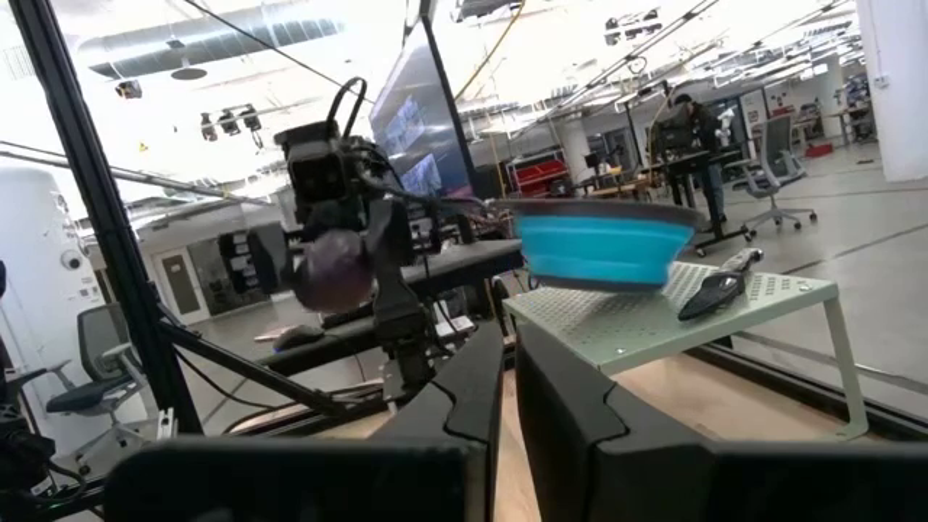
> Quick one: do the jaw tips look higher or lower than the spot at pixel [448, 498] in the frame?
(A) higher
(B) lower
A
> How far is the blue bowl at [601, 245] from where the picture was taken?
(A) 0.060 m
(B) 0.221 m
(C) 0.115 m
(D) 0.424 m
D
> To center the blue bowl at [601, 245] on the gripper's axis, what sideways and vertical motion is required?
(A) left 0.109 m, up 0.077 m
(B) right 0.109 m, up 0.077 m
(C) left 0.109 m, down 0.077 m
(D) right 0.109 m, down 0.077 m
D
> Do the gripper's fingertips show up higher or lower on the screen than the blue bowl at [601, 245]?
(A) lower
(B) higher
A
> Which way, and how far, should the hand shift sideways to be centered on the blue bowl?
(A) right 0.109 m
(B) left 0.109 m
A
